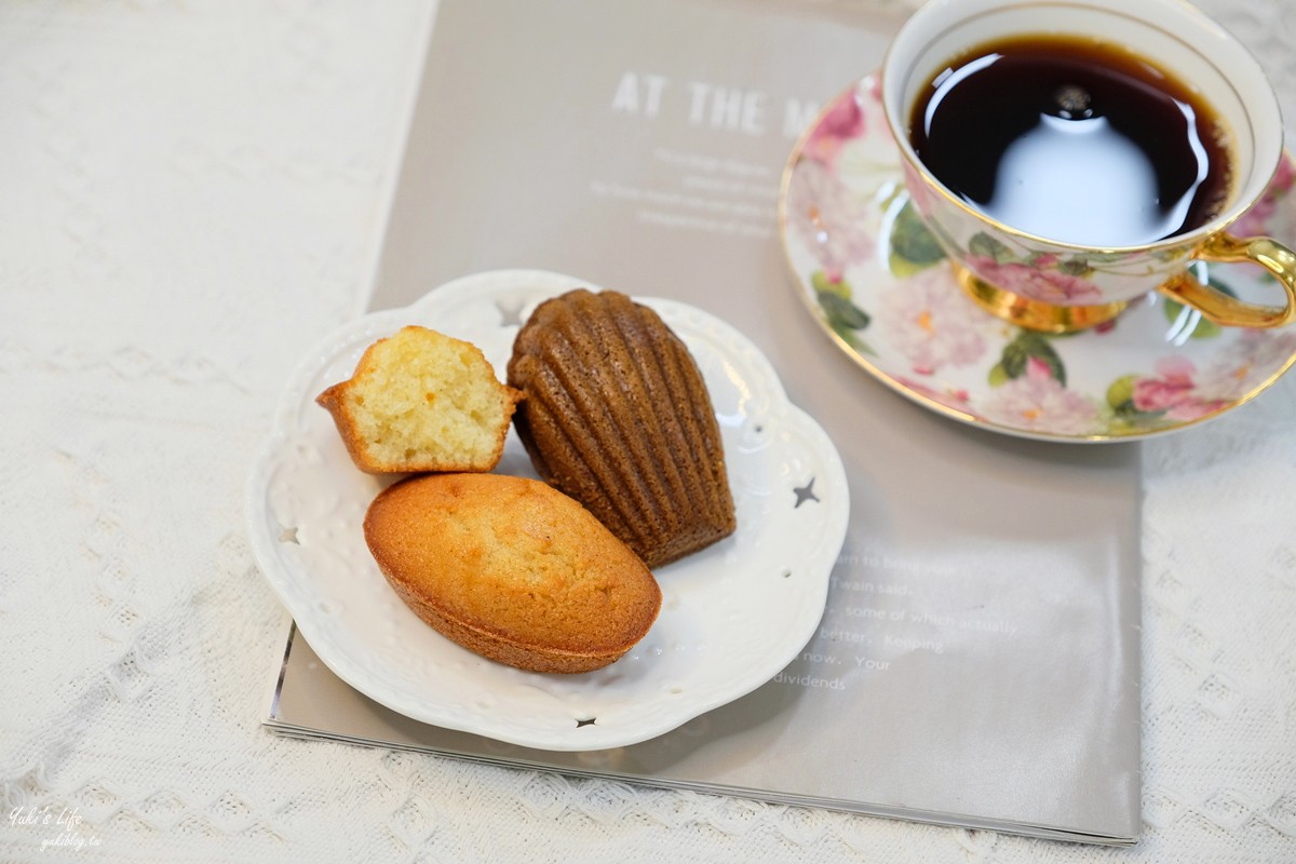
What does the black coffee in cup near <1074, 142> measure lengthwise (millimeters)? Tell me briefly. Around 93 mm, longest side.
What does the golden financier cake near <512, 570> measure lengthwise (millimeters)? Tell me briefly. Around 76 mm, longest side.
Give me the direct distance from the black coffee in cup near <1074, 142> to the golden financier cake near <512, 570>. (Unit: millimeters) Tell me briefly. I get 204 mm.
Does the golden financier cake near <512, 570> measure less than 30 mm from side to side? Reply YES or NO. NO
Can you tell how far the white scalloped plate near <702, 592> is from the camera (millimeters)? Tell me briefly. Depth: 423 mm.
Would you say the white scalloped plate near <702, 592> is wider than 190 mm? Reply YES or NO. NO
